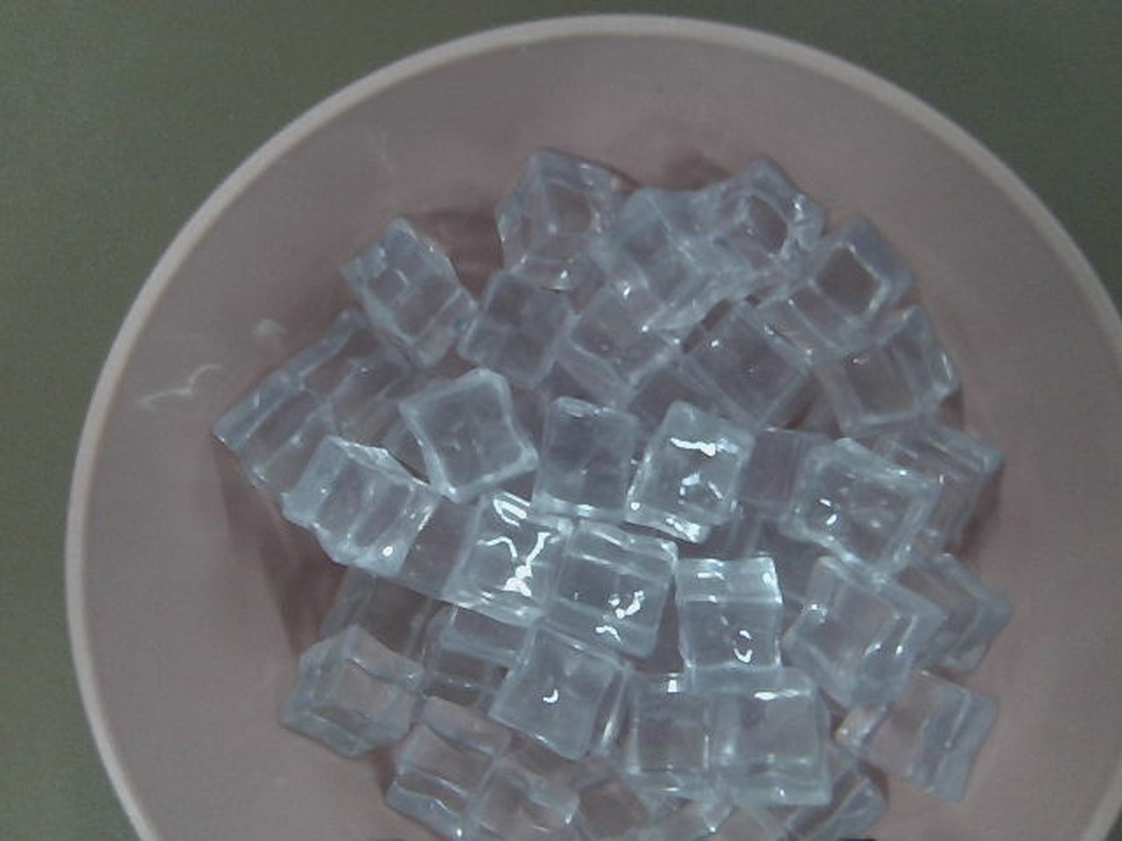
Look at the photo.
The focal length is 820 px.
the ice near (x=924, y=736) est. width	2.4 centimeters
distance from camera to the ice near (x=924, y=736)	17.6 centimeters
